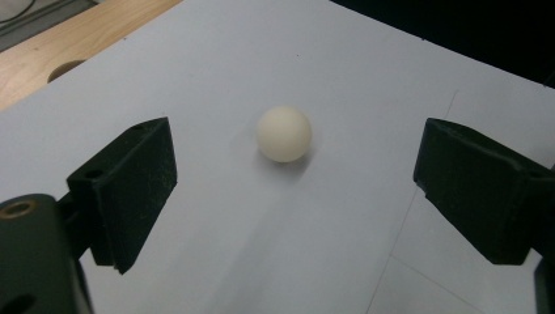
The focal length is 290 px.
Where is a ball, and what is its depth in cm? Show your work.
Pixel: (283, 134)
Edges: (284, 106), (284, 162)
Size in pixels = 162 − 106 = 56 px
True size ≈ 3.9 cm
Depth = focal length × true size / size in pixels = 290 × 3.9 / 56 = 20.2 cm
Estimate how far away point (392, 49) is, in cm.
30.7
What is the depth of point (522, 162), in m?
0.066
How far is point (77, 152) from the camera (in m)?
0.205
